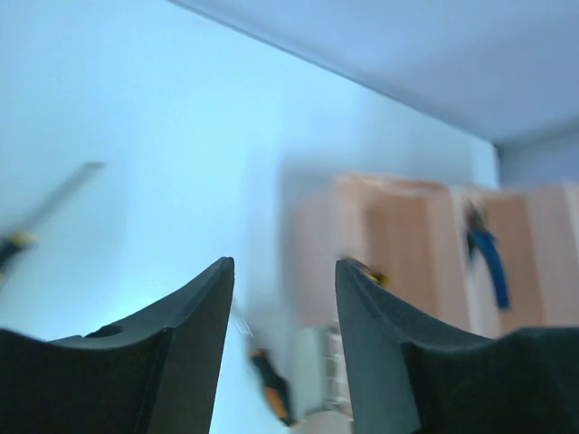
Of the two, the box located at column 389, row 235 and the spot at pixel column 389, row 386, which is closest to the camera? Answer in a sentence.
Of the box located at column 389, row 235 and the spot at pixel column 389, row 386, nearest the camera position is the spot at pixel column 389, row 386.
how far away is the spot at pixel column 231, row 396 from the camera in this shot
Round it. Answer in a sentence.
Measured from the camera, the spot at pixel column 231, row 396 is 0.40 m away.
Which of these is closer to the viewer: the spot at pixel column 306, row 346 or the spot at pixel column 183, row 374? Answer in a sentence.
Comparing how far the spot at pixel column 306, row 346 and the spot at pixel column 183, row 374 are from the camera, the nearer is the spot at pixel column 183, row 374.
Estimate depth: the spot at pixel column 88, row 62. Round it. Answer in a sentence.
Seen from the camera, the spot at pixel column 88, row 62 lies at a depth of 0.38 m.
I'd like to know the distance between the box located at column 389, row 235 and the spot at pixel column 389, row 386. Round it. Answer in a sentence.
As the crow flies, the box located at column 389, row 235 to the spot at pixel column 389, row 386 is 0.51 m.
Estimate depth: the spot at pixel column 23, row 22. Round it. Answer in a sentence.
In camera coordinates, the spot at pixel column 23, row 22 has a depth of 0.35 m.
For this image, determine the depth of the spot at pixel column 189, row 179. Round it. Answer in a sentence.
Looking through the camera, the spot at pixel column 189, row 179 is about 0.42 m away.
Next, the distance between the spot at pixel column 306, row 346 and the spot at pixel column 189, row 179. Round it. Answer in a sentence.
Measured in 3D, the distance from the spot at pixel column 306, row 346 to the spot at pixel column 189, row 179 is 0.23 m.
